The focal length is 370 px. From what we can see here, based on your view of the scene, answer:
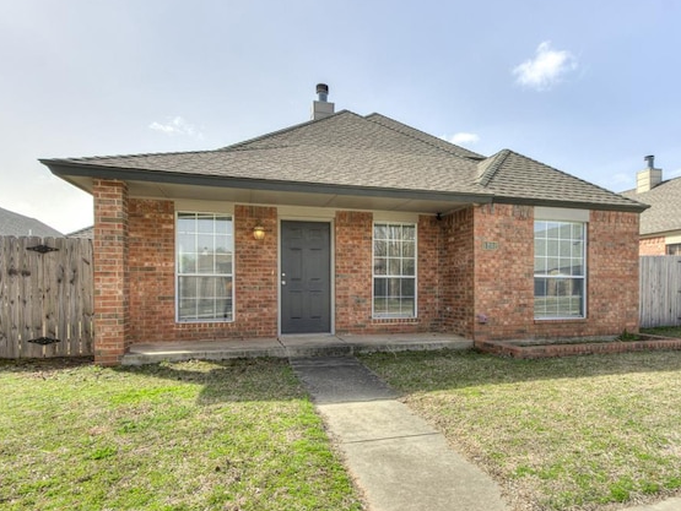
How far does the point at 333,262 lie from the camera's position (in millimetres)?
7752

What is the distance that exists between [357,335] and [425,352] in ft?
4.91

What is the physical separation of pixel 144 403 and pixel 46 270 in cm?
382

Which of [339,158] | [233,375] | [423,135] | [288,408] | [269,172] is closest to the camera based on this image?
[288,408]

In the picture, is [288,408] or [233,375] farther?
[233,375]

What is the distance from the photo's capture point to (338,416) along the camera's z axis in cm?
388

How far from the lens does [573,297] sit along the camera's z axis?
27.0 ft

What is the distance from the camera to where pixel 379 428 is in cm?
357

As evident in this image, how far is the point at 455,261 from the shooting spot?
25.9 feet

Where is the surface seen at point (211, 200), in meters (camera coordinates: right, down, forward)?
(-2.48, -1.06, 7.09)

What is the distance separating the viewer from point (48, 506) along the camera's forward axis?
7.23 ft

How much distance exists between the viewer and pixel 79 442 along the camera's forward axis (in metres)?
3.10

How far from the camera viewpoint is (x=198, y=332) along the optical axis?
7.04 m

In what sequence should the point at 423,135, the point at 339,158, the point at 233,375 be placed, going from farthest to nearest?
the point at 423,135, the point at 339,158, the point at 233,375

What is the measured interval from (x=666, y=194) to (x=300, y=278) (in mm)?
17082

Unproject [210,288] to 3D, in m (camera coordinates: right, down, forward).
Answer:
(-2.54, 0.65, 7.19)

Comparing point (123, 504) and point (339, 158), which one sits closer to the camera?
point (123, 504)

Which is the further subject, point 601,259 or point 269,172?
point 601,259

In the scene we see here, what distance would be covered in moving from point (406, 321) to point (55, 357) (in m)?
6.57

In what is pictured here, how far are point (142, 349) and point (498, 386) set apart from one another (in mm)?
5540

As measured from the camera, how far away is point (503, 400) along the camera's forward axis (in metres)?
4.31

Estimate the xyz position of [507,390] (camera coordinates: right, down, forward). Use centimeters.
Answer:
(211, 171, 470)

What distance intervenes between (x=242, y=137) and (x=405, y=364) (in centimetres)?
758
